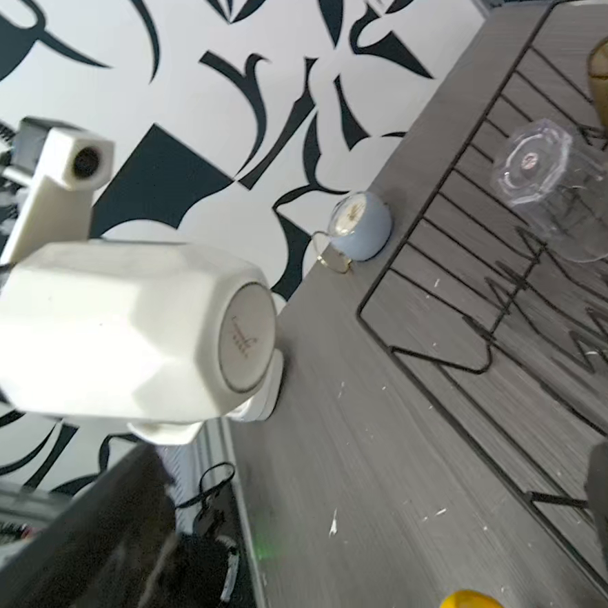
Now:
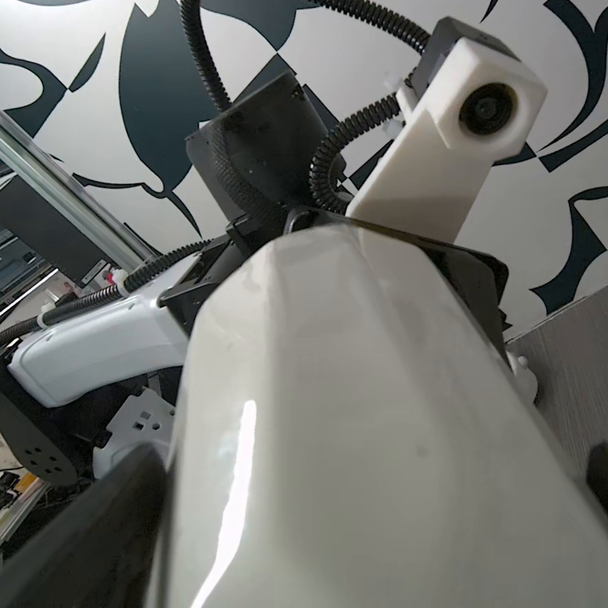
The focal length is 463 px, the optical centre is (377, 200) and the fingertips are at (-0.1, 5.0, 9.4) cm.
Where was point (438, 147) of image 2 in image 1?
[61, 192]
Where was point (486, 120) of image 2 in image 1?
[86, 168]
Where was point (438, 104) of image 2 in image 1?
[54, 168]
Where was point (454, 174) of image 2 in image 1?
[75, 204]
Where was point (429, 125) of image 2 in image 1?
[51, 182]
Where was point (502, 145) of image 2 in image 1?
[99, 179]
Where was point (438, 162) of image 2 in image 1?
[63, 200]
